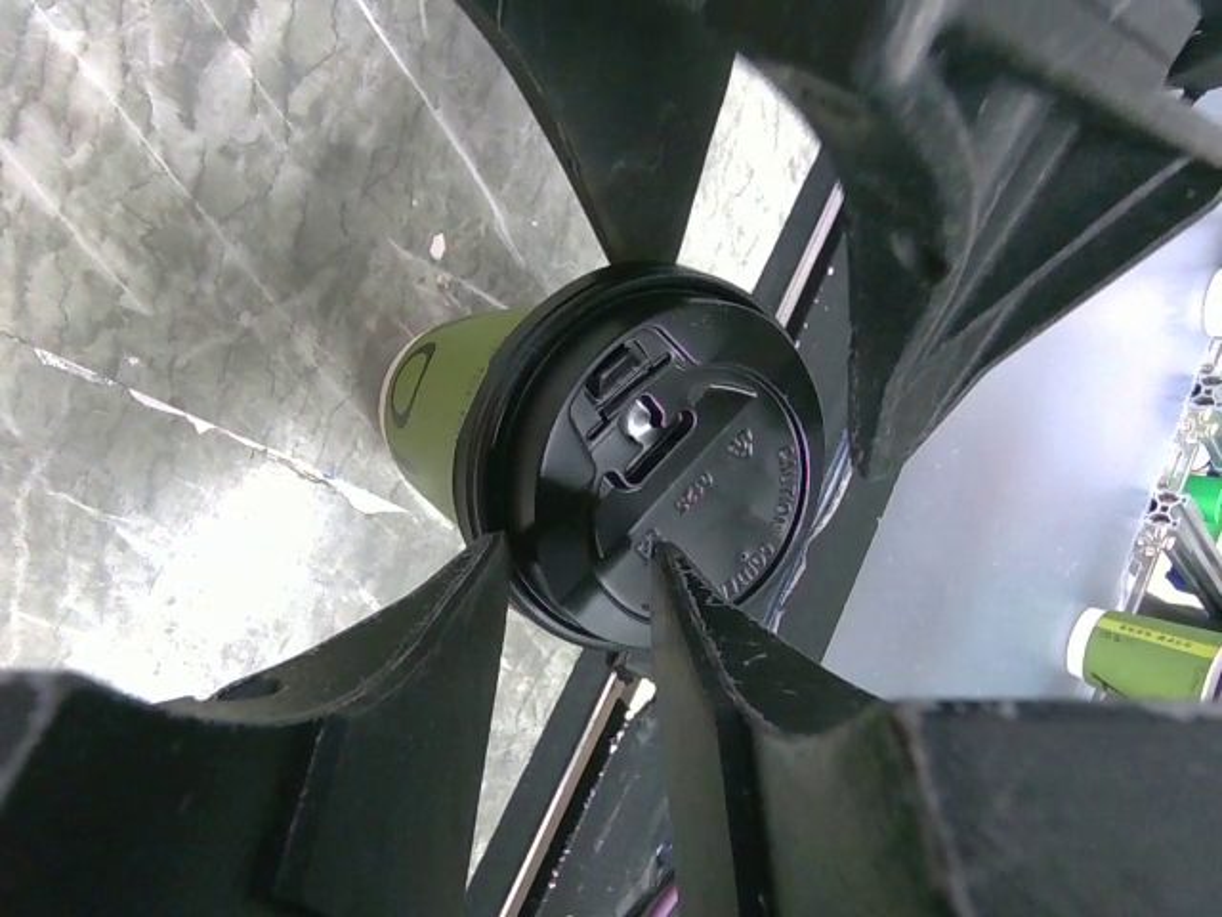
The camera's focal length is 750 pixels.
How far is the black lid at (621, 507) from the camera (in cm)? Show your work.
Actual size ≈ 8.3 cm
Opposite edges: (561, 635), (726, 285)
Size in the image = √((726 − 561)² + (635 − 285)²) = 387 px
Depth = focal length × actual size / size in the image = 750 × 8.3 / 387 = 16.1 cm
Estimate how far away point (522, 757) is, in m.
0.31
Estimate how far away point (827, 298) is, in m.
0.36
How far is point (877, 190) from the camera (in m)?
0.09
